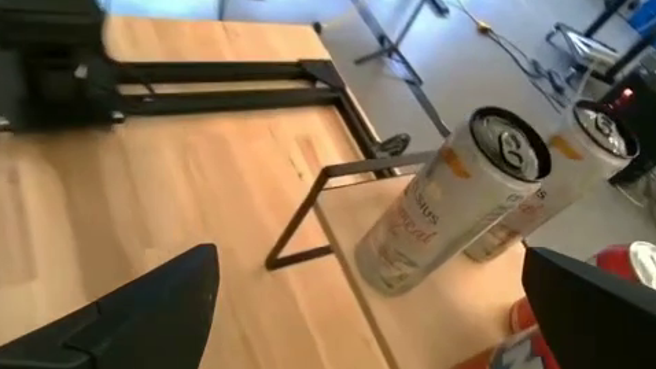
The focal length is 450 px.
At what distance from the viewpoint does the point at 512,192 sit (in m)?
0.25

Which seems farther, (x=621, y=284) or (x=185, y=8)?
(x=185, y=8)

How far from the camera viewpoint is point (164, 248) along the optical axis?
454mm

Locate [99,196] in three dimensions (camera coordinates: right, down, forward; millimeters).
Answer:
(-235, 13, 461)

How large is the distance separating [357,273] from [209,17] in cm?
203.7

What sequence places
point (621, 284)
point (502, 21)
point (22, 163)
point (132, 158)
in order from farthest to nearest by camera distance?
point (502, 21), point (132, 158), point (22, 163), point (621, 284)

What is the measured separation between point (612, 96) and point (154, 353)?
3135 millimetres

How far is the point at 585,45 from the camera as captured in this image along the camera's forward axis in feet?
10.80

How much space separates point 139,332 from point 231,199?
0.46 m

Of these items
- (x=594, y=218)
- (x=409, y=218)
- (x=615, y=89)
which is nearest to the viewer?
(x=409, y=218)

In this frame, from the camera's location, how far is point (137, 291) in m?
0.08

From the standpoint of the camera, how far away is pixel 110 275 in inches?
16.51

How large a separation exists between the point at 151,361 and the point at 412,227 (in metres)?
0.24

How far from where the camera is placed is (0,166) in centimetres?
44.0

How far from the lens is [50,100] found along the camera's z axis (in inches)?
18.49

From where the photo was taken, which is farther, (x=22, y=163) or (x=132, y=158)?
(x=132, y=158)

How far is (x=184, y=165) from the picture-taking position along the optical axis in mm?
522

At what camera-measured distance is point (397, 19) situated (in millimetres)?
2767

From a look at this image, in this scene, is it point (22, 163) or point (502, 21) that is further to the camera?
point (502, 21)

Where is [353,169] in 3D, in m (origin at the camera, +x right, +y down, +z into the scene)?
(0.021, -0.012, 0.363)

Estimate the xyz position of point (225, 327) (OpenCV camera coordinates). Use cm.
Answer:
(-9.9, 13.8, 43.1)

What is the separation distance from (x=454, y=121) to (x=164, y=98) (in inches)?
79.41
